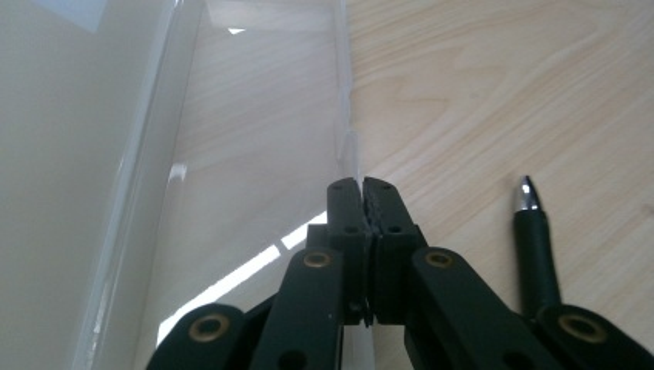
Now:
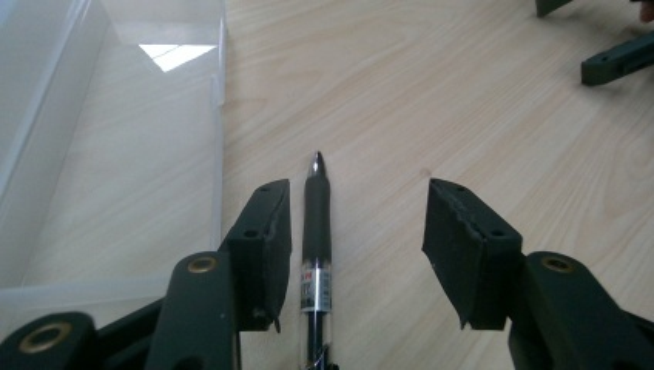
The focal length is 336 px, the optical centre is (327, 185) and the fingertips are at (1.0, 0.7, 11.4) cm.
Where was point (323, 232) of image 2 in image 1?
[550, 281]
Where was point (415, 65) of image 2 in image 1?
[616, 64]
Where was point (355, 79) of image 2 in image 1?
[546, 79]
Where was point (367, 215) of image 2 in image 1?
[585, 260]
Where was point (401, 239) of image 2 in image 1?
[631, 298]
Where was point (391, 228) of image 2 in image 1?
[616, 282]
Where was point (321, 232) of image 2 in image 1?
[549, 281]
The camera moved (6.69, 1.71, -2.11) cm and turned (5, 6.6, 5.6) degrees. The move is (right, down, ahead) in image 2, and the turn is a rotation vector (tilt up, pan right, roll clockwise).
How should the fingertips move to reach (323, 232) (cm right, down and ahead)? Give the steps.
In image 1: (550, 281)
Lens distortion: small
With the camera's turn undone = (550, 281) rotated by (-5, -6.6, -5.6) degrees = (512, 286)
Disparity in x = 512 - 323 = 189 px
Pixels from centre = 512 - 327 = 185 px
Depth = (focal length × move right - pixels from centre × move ahead) / disparity = (336 × 6.69 - 185 × (-2.11)) / 189 = (2247.84 - (-390.35)) / 189 = 2638.19 / 189 = 14.0 cm
Right of the camera = (x - centre x) × depth / focal length = (323 - 327) × 14.0 / 336 = -0.2 cm
Down from the camera = (y - centre y) × depth / focal length = (232 - 185) × 14.0 / 336 = 2.0 cm
Offset = (right, down, depth) - fingertips = (-0.2, 2.0, 14.0) - (1.0, 0.7, 11.4) = (-1.2, 1.3, 2.6) cm
Between the fingers? no
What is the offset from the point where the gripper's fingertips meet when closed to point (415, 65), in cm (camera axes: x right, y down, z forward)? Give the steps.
In image 1: (616, 64)
Lens distortion: small
With the camera's turn undone = (616, 64) rotated by (-5, -6.6, -5.6) degrees = (538, 82)
Disparity in x = 538 - 415 = 123 px
Pixels from centre = 538 - 327 = 211 px
Depth = (focal length × move right - pixels from centre × move ahead) / disparity = (336 × 6.69 - 211 × (-2.11)) / 123 = (2247.84 - (-445.21)) / 123 = 2693.05 / 123 = 21.9 cm
Right of the camera = (x - centre x) × depth / focal length = (415 - 327) × 21.9 / 336 = 5.7 cm
Down from the camera = (y - centre y) × depth / focal length = (65 - 185) × 21.9 / 336 = -7.8 cm
Offset = (right, down, depth) - fingertips = (5.7, -7.8, 21.9) - (1.0, 0.7, 11.4) = (4.7, -8.5, 10.5) cm
Between the fingers? no
